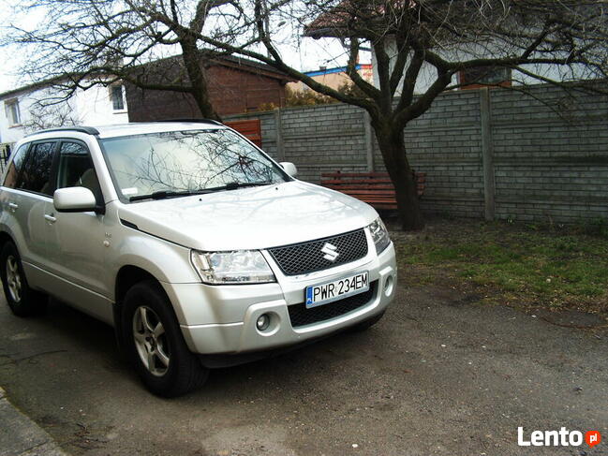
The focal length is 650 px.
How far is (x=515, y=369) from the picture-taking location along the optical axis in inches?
177

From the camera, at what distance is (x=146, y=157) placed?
513cm

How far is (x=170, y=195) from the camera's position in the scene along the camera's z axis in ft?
15.8

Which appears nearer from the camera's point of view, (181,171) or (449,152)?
(181,171)

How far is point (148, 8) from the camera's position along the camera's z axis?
8.95 m

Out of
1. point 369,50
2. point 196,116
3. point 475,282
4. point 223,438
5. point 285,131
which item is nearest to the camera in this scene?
point 223,438

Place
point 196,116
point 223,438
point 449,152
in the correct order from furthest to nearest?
point 196,116 > point 449,152 > point 223,438

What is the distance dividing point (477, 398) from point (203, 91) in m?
8.28

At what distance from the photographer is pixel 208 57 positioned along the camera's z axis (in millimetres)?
9314

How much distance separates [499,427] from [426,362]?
107 centimetres

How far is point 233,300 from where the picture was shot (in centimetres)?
392

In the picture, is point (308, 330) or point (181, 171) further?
point (181, 171)

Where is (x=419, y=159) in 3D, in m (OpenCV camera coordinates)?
(1.91, -1.14, 10.75)

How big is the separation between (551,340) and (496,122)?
5328 millimetres

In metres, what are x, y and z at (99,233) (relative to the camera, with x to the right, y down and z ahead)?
(-1.50, 0.04, 4.76)

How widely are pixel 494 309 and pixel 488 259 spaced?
6.24ft

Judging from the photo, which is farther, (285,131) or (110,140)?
(285,131)

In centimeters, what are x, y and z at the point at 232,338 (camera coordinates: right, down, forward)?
(-44, 68, 396)

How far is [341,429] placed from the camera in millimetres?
3744

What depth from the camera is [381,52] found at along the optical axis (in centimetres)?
919

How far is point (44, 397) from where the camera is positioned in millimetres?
4509

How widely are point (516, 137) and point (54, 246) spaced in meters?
6.77

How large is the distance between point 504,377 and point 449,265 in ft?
11.0
